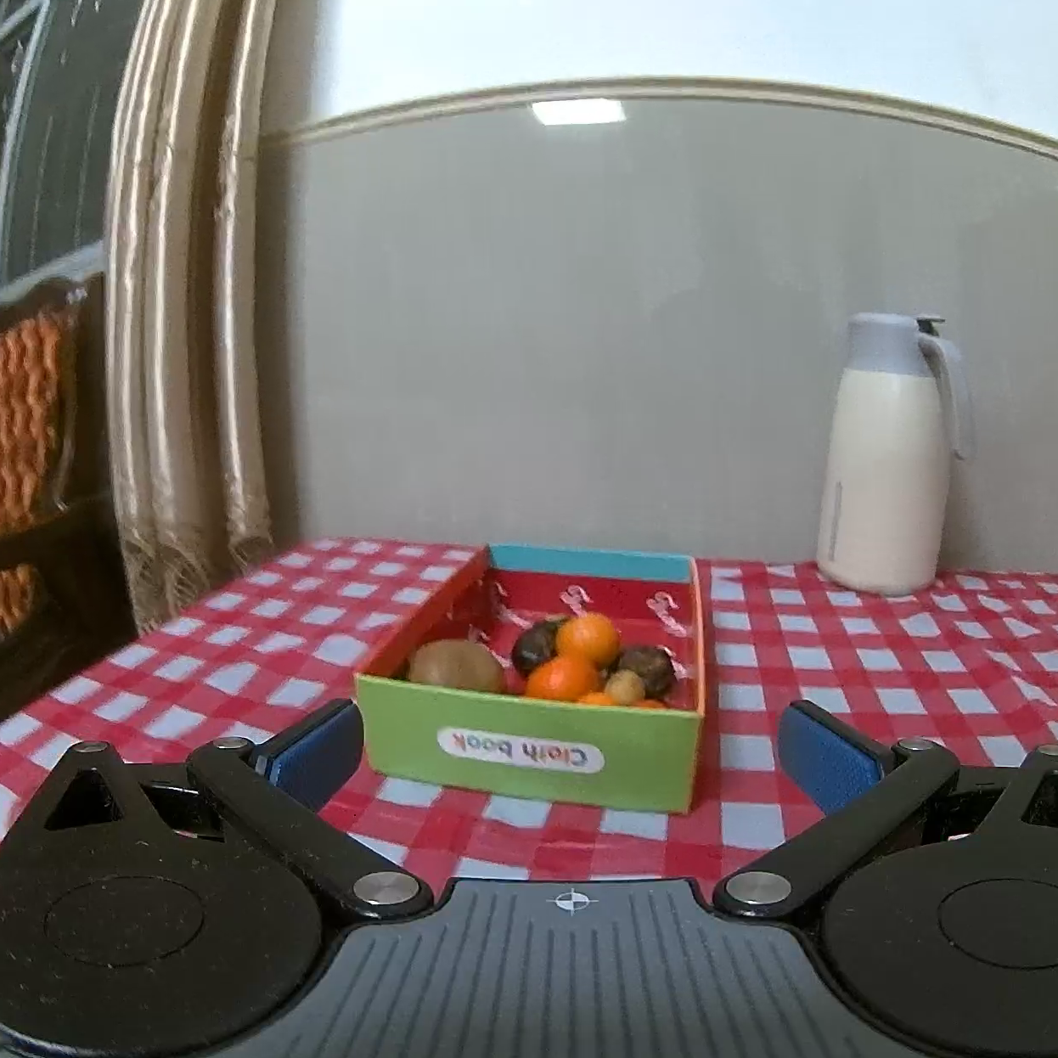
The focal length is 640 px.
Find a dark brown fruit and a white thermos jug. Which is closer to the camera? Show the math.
Dark brown fruit: pixel (650, 664), depth ≈ 38.1 cm
White thermos jug: pixel (891, 446), depth ≈ 51.9 cm
Comparison: 38.1 < 51.9
Closer: dark brown fruit
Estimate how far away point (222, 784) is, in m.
0.077
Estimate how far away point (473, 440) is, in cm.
72.9
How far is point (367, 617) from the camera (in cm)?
50.7
